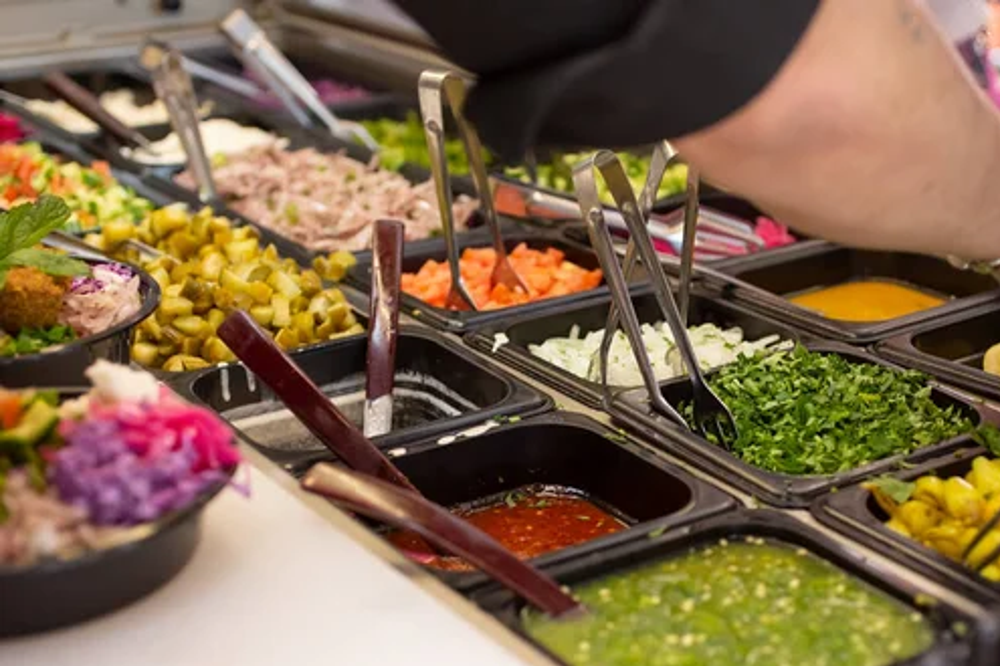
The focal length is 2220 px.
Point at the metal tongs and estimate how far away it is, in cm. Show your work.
Location: (669, 309)
Edge pixels: (586, 160), (720, 445)
Size in pixels = √((720 − 586)² + (445 − 160)²) = 315 px
Physical size ≈ 15.3 cm
Distance from the camera = focal length × physical size ÷ size in pixels = 2220 × 15.3 ÷ 315 = 107.8 cm
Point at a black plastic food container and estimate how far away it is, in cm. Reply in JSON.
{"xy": [774, 481], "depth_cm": 101.6}
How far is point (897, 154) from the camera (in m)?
0.88
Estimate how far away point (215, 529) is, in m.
0.97
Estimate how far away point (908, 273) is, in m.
1.42
